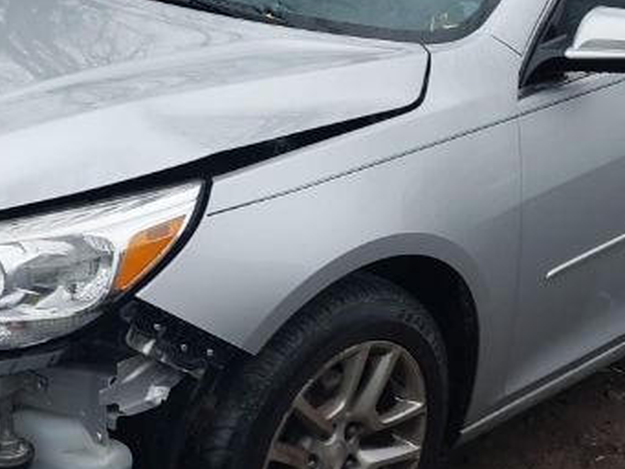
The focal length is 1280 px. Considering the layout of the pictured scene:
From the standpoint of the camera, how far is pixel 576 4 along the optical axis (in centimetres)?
323

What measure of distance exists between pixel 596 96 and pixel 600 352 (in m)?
0.76

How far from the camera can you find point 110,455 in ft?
7.61

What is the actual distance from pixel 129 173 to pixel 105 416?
451 mm

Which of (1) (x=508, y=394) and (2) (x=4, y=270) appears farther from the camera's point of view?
(1) (x=508, y=394)

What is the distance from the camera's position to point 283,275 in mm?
2435

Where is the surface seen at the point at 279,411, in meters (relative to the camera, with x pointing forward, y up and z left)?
(2.53, -0.35, 0.07)

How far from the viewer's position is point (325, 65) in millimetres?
2774

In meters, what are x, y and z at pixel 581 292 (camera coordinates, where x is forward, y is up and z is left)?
(3.32, -0.15, -0.69)

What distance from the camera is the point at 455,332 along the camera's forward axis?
3025 mm

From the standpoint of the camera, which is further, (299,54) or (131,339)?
(299,54)

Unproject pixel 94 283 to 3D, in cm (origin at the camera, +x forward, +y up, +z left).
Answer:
(225, -9, 39)

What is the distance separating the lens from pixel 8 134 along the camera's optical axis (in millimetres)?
2327

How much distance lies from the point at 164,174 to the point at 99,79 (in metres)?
0.35

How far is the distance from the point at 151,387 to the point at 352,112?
724mm

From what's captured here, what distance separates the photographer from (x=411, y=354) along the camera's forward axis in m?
2.85

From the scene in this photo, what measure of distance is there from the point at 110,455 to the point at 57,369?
0.19 metres

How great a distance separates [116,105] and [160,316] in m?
0.44

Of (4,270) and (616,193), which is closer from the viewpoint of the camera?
(4,270)

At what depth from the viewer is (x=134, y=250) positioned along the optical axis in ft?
7.45

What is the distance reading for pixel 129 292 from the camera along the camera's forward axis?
2.26 meters
